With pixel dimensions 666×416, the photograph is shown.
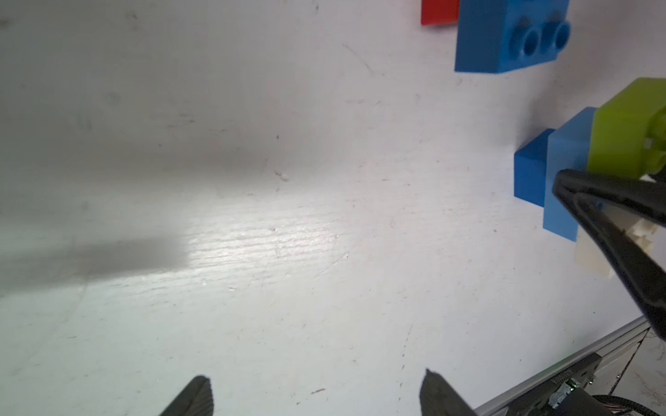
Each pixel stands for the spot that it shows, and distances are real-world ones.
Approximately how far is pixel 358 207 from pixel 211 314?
0.079m

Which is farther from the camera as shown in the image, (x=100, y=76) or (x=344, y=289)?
(x=344, y=289)

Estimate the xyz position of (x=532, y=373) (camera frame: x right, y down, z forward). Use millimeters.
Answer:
(232, 181, 360)

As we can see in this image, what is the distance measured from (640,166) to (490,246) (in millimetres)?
87

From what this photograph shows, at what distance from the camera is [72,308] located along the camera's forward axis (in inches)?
3.97

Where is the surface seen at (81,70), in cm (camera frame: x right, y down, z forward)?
(-6.9, -3.5, 8.1)

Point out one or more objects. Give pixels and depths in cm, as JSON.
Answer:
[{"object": "dark blue square brick", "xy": [515, 10], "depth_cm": 10.1}, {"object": "long light blue brick", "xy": [569, 145], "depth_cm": 16.1}, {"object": "white tabletop", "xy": [217, 137], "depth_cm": 10.3}]

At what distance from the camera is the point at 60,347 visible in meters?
0.103

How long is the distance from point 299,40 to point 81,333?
0.408ft

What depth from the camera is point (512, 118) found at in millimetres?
172

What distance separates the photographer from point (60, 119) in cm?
8.2

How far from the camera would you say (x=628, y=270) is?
0.151m

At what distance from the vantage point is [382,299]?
0.586ft

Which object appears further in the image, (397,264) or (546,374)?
(546,374)

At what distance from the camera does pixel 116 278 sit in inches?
4.10

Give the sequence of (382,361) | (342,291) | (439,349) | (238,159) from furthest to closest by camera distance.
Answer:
(439,349) → (382,361) → (342,291) → (238,159)

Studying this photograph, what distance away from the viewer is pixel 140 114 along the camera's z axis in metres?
0.091
